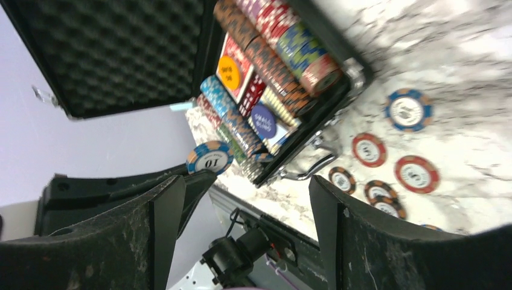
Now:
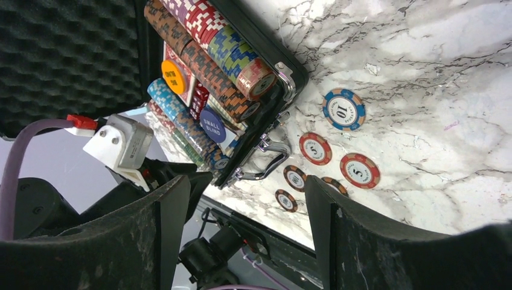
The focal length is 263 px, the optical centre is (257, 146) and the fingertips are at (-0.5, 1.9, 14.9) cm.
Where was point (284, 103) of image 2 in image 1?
[348, 99]
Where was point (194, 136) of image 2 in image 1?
[242, 133]
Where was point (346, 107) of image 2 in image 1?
[410, 107]
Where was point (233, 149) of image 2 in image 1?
[280, 146]
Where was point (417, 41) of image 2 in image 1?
[503, 41]
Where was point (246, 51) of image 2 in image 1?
[316, 46]
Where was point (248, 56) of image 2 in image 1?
[318, 51]
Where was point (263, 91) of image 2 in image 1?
[325, 88]
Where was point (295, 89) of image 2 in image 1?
[362, 85]
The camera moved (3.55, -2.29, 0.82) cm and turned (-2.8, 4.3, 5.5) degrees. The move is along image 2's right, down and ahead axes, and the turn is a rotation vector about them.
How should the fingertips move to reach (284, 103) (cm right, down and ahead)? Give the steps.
Match in image 1: (348, 99)
Lens distortion: small
Corrected for the turn = (348, 99) rotated by (2.8, -4.3, -5.5) degrees = (322, 79)
Parallax in x = 322 - 284 = 38 px
Pixels from centre = 322 - 257 = 65 px
Depth = (focal length * move right - pixels from centre * move ahead) / parallax = (263 * 3.55 - 65 * 0.82) / 38 = (933.65 - 53.3) / 38 = 880.35 / 38 = 23.2 cm
Right of the camera = (x - centre x) * depth / focal length = (284 - 257) * 23.2 / 263 = 2.4 cm
Down from the camera = (y - centre y) * depth / focal length = (103 - 146) * 23.2 / 263 = -3.8 cm
Offset = (right, down, depth) - fingertips = (2.4, -3.8, 23.2) - (-0.5, 1.9, 14.9) = (2.9, -5.7, 8.3) cm
Between the fingers? no
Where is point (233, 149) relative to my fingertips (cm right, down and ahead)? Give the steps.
Match in image 1: (280, 146)
Lens distortion: small
Corrected for the turn = (280, 146) rotated by (2.8, -4.3, -5.5) degrees = (260, 132)
Parallax in x = 260 - 233 = 27 px
Pixels from centre = 260 - 257 = 3 px
Depth = (focal length * move right - pixels from centre * move ahead) / parallax = (263 * 3.55 - 3 * 0.82) / 27 = (933.65 - 2.46) / 27 = 931.19 / 27 = 34.5 cm
Right of the camera = (x - centre x) * depth / focal length = (233 - 257) * 34.5 / 263 = -3.1 cm
Down from the camera = (y - centre y) * depth / focal length = (149 - 146) * 34.5 / 263 = 0.4 cm
Offset = (right, down, depth) - fingertips = (-3.1, 0.4, 34.5) - (-0.5, 1.9, 14.9) = (-2.6, -1.5, 19.6) cm
Between the fingers? no
